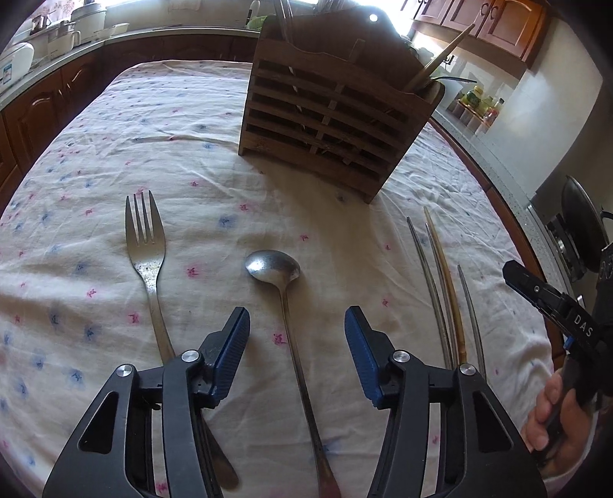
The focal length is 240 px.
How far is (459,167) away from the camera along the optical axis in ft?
1.36

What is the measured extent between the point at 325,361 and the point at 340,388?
0.064ft

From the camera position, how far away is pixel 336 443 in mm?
100

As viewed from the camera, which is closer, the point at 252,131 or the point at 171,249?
the point at 171,249

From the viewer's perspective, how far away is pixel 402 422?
47 mm

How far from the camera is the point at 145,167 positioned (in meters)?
0.17

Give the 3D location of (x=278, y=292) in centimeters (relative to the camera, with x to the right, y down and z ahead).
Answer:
(-1.0, 2.5, 14.4)

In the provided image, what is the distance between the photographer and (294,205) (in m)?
0.19

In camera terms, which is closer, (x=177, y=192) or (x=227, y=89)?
(x=177, y=192)

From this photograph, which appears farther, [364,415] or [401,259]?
[401,259]

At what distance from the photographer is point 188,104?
0.25 m

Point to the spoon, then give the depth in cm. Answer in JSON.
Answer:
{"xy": [273, 265], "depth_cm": 15.0}

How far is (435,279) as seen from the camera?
0.633 feet

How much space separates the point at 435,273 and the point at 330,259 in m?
0.11

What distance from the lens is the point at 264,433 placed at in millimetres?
96

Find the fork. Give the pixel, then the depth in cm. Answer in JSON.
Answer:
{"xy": [146, 245], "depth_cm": 13.2}

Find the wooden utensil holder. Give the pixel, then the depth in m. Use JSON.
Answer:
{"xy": [330, 126], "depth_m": 0.174}

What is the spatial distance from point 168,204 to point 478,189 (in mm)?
552

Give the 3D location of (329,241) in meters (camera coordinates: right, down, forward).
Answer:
(0.027, -0.008, 0.180)

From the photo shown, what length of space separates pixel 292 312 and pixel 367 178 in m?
0.14

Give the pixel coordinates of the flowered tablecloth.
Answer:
(96, 161)
